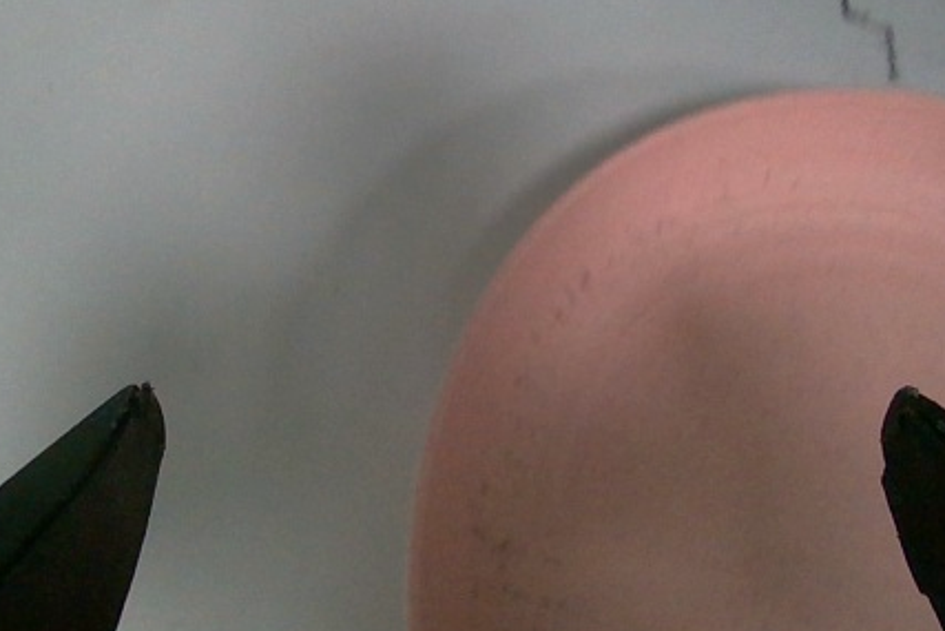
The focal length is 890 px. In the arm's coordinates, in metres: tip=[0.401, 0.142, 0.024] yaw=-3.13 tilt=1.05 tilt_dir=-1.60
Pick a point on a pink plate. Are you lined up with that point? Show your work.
Pink plate: at (658, 543)
Spot straight below the gripper: (421, 536)
Error right in the image ~ 0.055 m
Error up in the image ~ 0.001 m
Image right, in the arm's axes = (cos(yaw), sin(yaw)) = (cos(-3.13), sin(-3.13)) = (-1.000, -0.012)
Image up, in the arm's axes = (-sin(yaw), cos(yaw)) = (0.012, -1.000)
Move = error right * image right + error up * image up = 0.055 * (-1.000, -0.012) + 0.001 * (0.012, -1.000) = (-0.055, -0.002) m
New position = tip + move = (0.401, 0.142) + (-0.055, -0.002) = (0.346, 0.140) m
Distance to move = sqrt((-0.055)**2 + (-0.002)**2) = 0.055 m
Lined up (within 0.02 m)? 0.055 >= 0.02, so no
